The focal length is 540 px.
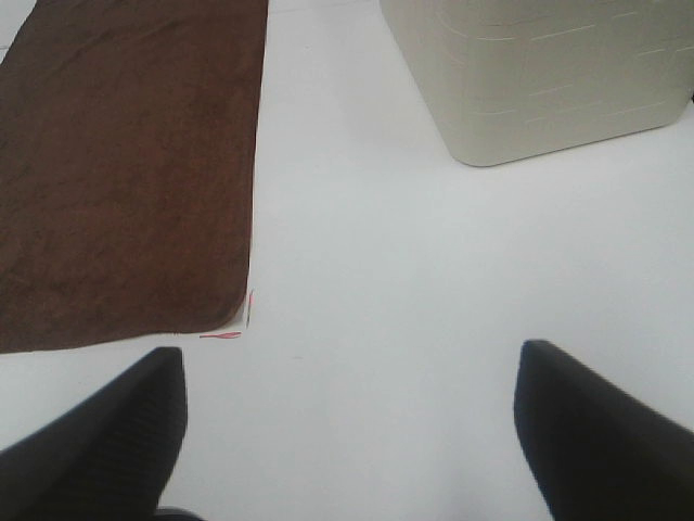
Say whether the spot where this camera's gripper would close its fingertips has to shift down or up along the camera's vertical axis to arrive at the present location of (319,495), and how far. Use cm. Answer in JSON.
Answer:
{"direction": "down", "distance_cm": 12.3}

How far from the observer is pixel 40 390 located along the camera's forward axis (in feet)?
1.302

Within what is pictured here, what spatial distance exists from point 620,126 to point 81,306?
18.36 inches

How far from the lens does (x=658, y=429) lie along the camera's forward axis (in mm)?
82

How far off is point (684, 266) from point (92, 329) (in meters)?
0.446

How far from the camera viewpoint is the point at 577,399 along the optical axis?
3.66 inches

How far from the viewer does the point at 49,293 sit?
1.447 ft

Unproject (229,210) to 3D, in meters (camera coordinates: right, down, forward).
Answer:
(-0.104, -0.028, 0.480)

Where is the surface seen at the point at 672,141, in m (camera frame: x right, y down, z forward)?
(0.283, -0.087, 0.477)

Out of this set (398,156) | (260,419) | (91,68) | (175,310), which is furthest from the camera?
(91,68)

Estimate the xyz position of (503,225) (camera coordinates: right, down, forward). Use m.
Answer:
(0.127, -0.013, 0.443)

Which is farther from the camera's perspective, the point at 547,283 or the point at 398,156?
the point at 398,156

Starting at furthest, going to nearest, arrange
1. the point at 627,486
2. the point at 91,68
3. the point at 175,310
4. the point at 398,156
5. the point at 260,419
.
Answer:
the point at 91,68 > the point at 398,156 > the point at 175,310 > the point at 260,419 > the point at 627,486

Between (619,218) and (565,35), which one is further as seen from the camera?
(619,218)

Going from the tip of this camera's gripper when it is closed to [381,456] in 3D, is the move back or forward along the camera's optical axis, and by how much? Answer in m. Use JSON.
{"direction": "forward", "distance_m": 0.222}

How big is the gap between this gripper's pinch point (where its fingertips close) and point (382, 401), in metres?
0.257

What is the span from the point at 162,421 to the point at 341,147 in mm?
436

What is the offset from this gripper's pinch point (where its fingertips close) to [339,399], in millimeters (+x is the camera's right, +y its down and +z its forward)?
(-5, 76, 248)

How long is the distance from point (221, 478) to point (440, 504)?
0.137 metres

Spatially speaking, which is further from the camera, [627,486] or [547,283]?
[547,283]

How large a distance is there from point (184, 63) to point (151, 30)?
90 millimetres

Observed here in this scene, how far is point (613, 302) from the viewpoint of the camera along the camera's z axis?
1.279 ft

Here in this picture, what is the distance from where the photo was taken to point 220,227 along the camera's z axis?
468mm

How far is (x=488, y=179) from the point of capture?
47.4 cm

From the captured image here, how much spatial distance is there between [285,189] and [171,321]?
6.09 inches

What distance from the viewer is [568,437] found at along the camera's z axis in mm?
96

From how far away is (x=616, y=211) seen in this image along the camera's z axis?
1.439 feet
